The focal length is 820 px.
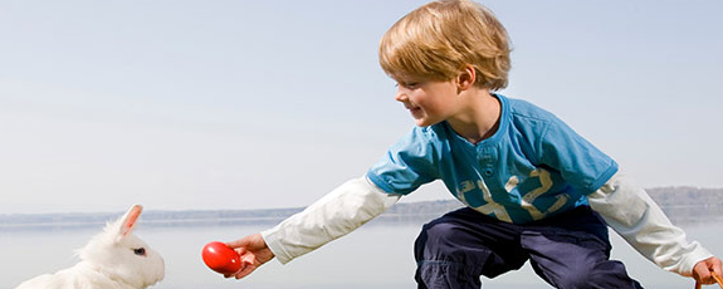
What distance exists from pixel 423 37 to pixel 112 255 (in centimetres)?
140

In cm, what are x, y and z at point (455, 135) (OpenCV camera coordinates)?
(36, -4, 316)

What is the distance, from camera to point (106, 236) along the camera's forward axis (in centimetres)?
308

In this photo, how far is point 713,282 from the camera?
2.86 m

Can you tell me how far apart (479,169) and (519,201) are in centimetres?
21

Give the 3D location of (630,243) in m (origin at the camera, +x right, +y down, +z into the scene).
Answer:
(1.02, 0.37, 3.10)

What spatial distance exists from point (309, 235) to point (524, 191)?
0.85 m

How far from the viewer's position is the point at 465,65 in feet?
9.97

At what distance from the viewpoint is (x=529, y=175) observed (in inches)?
122

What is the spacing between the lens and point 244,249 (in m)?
3.25

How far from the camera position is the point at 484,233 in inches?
129

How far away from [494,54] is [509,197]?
0.55 metres

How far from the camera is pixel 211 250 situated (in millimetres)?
3030

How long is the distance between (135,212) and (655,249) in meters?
1.94

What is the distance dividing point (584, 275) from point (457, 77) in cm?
86

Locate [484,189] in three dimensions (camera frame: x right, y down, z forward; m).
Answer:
(0.48, 0.17, 3.18)

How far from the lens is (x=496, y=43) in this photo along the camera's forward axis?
3133mm

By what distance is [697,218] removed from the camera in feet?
63.6
